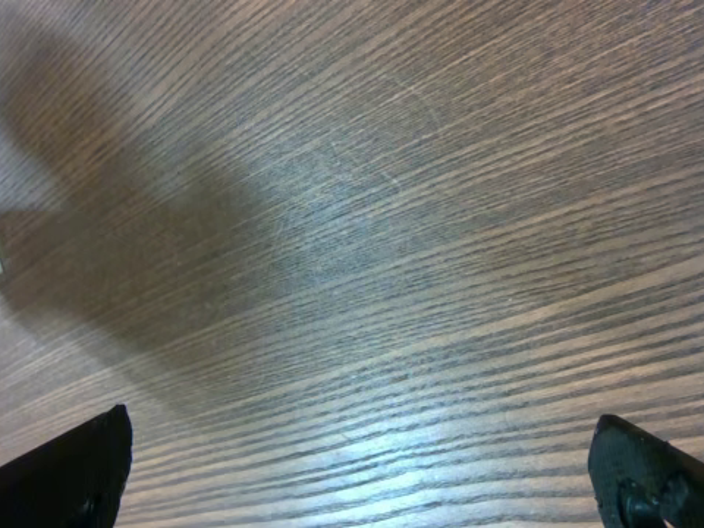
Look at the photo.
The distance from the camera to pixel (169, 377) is 22.5 centimetres.
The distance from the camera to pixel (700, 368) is 13.0 centimetres.
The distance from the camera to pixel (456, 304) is 15.6 centimetres.
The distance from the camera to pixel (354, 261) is 16.8 centimetres.
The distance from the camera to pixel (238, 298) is 19.5 centimetres.
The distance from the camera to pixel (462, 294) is 15.4 centimetres.
